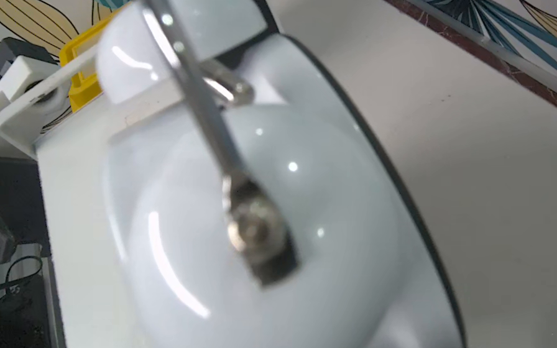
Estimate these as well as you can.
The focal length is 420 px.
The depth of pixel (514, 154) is 14 cm.
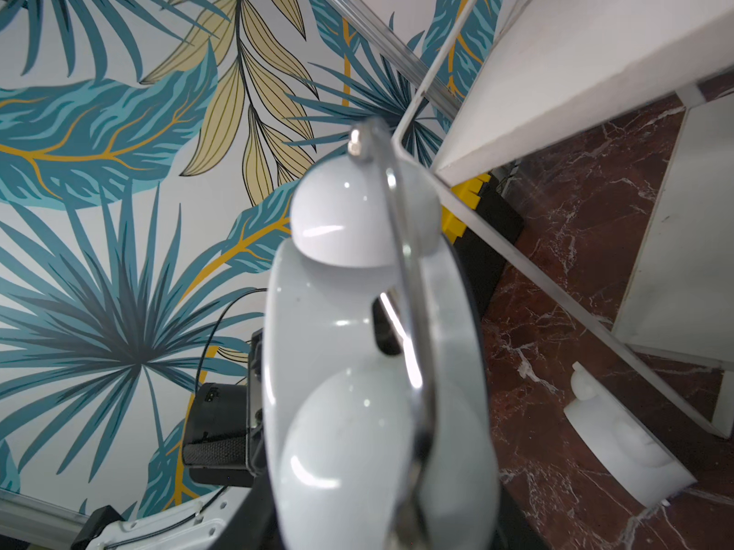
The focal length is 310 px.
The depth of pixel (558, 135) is 10 cm.
